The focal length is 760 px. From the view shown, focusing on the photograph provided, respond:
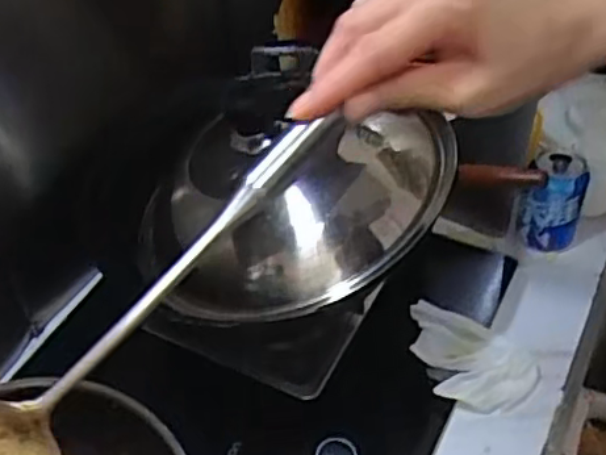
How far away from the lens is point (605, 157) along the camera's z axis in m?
0.907

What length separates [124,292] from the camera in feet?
2.843

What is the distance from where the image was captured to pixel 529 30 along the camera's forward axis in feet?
1.167

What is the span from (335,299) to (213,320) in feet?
0.361

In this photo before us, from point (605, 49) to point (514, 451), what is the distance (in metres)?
0.481

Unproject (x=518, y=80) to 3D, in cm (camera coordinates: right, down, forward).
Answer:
(10.1, -6.8, 36.0)

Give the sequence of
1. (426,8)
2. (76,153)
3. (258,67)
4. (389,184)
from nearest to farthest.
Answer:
1. (426,8)
2. (389,184)
3. (76,153)
4. (258,67)

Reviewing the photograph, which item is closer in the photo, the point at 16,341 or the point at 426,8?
the point at 426,8

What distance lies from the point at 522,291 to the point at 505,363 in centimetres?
12.0

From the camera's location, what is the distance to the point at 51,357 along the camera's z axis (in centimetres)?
86.6

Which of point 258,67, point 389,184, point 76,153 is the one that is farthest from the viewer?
point 258,67

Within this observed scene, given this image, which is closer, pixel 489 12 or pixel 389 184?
pixel 489 12

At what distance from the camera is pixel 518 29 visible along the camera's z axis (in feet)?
1.160

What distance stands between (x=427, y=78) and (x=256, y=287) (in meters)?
0.361

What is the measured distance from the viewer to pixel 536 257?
0.910 meters

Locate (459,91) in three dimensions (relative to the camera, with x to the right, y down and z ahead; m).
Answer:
(0.072, -0.063, 0.356)

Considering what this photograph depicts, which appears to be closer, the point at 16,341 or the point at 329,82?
the point at 329,82

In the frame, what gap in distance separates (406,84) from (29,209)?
1.786ft

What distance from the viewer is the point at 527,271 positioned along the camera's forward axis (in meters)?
0.895

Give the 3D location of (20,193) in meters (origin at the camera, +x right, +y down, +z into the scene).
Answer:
(-0.292, -0.035, 0.777)

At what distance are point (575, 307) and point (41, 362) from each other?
610mm

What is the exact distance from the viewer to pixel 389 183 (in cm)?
72.9

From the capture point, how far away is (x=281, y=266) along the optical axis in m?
0.696
